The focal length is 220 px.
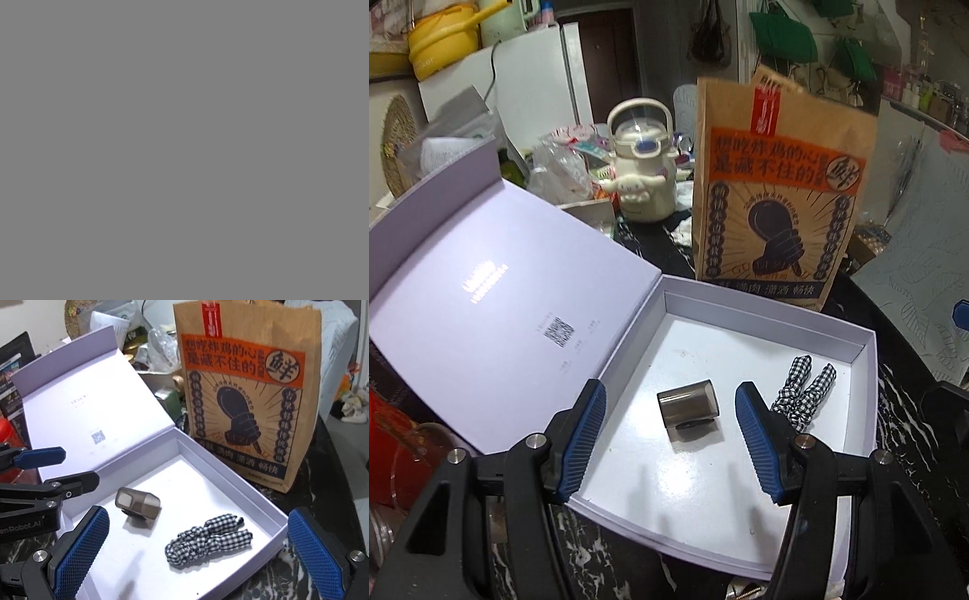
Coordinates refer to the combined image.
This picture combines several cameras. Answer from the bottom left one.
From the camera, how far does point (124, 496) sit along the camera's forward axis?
0.852 ft

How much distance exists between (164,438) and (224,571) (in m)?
0.209

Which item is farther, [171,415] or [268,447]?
[171,415]

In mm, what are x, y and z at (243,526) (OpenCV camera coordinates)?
(71, 94, 257)

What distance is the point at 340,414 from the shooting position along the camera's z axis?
1.414 m

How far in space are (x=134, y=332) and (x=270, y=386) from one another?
495 mm

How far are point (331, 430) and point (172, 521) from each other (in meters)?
1.526

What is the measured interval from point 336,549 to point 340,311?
0.563m

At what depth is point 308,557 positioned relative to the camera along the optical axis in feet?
0.268

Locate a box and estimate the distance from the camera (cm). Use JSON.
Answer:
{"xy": [138, 503], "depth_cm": 26.8}

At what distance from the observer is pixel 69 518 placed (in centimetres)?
30.6

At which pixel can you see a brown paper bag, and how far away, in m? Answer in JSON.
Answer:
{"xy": [247, 398], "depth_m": 0.234}

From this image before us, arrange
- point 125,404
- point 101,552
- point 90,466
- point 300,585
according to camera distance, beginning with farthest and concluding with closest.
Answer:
point 125,404, point 90,466, point 101,552, point 300,585

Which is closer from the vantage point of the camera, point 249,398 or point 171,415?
point 249,398

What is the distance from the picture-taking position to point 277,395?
0.207 metres

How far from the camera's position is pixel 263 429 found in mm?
241

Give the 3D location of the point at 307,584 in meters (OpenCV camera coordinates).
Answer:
(0.130, 0.149, 0.185)

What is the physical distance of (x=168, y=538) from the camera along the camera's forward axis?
26.6 cm

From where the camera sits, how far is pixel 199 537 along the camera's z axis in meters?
0.237
